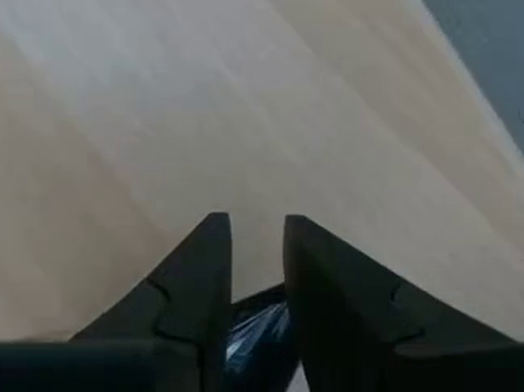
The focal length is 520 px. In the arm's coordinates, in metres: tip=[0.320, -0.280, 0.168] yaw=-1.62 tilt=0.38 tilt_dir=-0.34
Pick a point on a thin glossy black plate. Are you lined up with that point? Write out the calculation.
Thin glossy black plate: pixel (246, 320)
Spot straight below the gripper: (239, 218)
Error right in the picture: about 0.000 m
Error up in the picture: about -0.023 m
Picture right, in the arm's axes = (cos(yaw), sin(yaw)) = (cos(-1.62), sin(-1.62)) = (-0.049, -0.999)
Picture up, in the arm's axes = (-sin(yaw), cos(yaw)) = (0.999, -0.049)
Move = error right * picture right + error up * picture up = 0.000 * (-0.049, -0.999) + (-0.023) * (0.999, -0.049) = (-0.023, 0.001) m
Target = tip + move = (0.320, -0.280) + (-0.023, 0.001) = (0.297, -0.279) m
Distance to move = sqrt((-0.023)^2 + 0.001^2) = 0.023 m
Lined up (within 0.02 m)? 0.023 >= 0.02, so no
